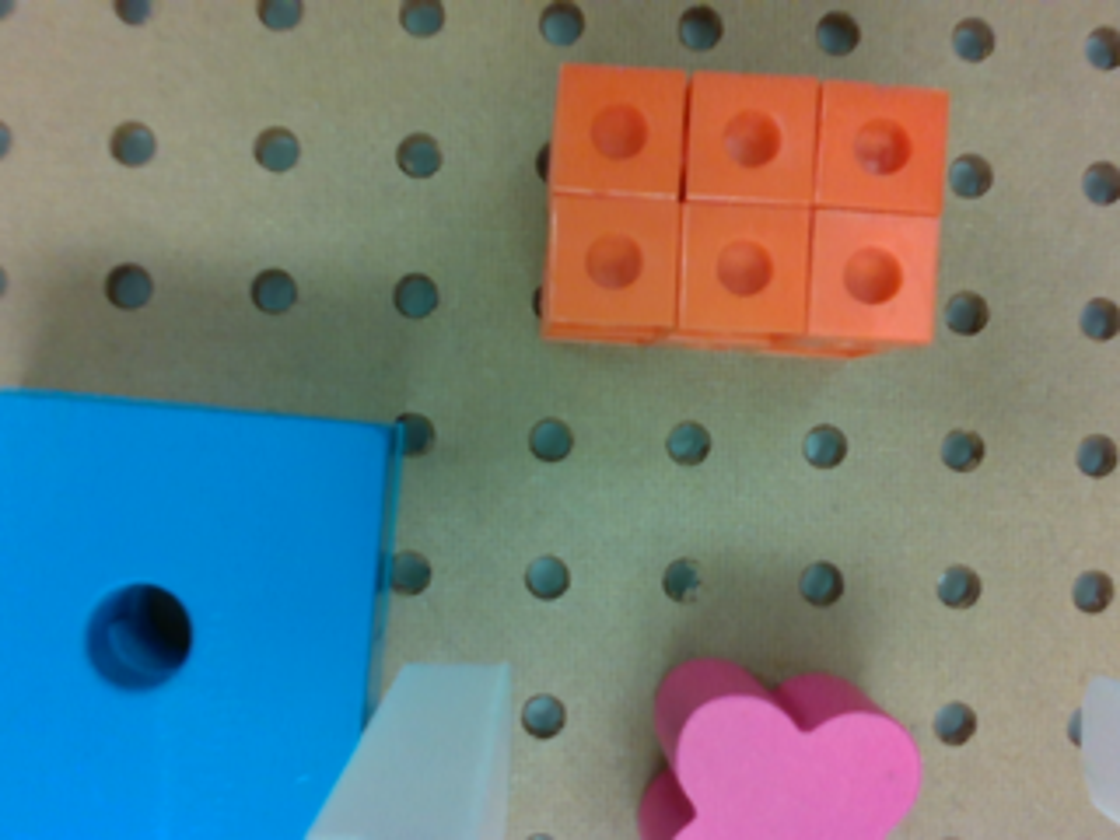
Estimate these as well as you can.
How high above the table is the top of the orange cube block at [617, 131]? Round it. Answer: about 4 cm
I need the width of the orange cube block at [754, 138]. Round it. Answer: about 2 cm
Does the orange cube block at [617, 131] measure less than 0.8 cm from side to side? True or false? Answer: false
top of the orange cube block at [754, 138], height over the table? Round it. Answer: about 4 cm
